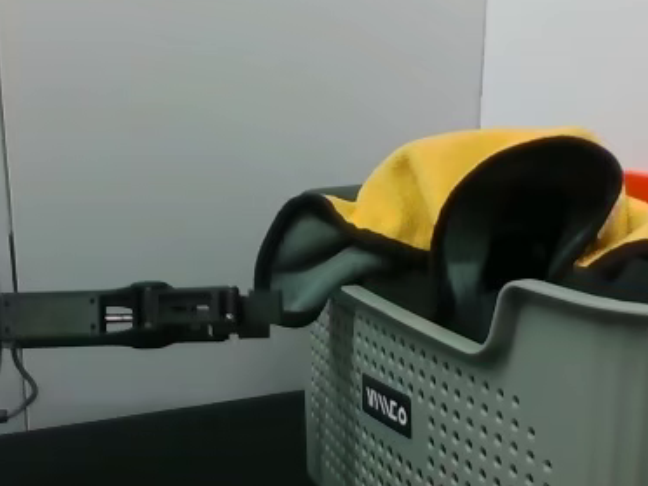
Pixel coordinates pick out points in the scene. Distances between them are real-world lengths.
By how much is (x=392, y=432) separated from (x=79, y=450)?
29.1cm

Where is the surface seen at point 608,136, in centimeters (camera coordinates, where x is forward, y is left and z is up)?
(77.0, -20.1, 7.5)

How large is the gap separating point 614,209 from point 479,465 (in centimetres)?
15.8

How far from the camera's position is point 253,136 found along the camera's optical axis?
2.677 feet

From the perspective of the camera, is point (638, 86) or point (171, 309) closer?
point (171, 309)

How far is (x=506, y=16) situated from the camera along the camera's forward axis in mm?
855

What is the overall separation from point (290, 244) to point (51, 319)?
13.8 cm

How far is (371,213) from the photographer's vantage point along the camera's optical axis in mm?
571

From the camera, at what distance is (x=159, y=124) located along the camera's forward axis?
30.85 inches

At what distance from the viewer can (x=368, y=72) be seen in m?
0.845

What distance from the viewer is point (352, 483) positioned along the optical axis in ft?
1.960

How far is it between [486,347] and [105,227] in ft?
1.370

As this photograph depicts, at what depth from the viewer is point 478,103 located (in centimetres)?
89.2

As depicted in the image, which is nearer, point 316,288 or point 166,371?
point 316,288

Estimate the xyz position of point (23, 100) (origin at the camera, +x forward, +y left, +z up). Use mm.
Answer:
(740, 212, 101)

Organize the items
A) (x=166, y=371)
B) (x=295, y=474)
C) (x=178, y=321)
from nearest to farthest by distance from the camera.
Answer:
(x=178, y=321) < (x=295, y=474) < (x=166, y=371)

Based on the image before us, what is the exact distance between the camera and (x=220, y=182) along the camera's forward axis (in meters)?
0.812

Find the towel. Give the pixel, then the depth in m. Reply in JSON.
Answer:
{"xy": [471, 218], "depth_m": 0.504}
